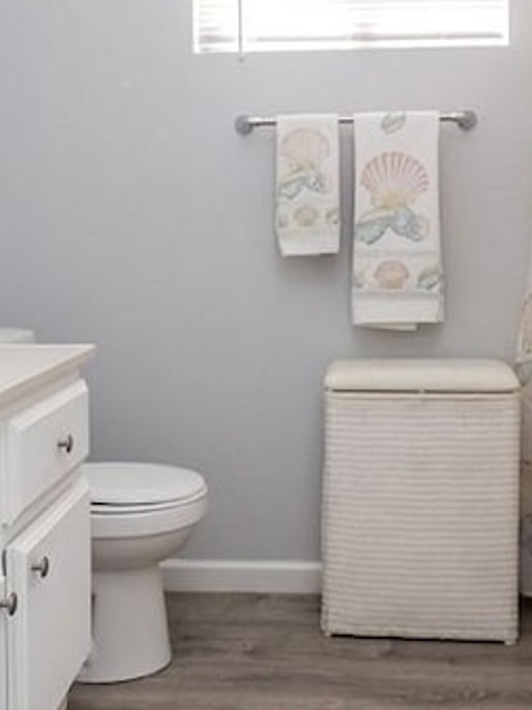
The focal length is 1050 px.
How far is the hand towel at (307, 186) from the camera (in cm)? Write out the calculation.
Opposite edges: (307, 114), (307, 258)
Actual size ≈ 37.4 cm
Size in pixels = 258 - 114 = 144 px
Depth = focal length · actual size / size in pixels = 1050 · 37.4 / 144 = 272.7 cm
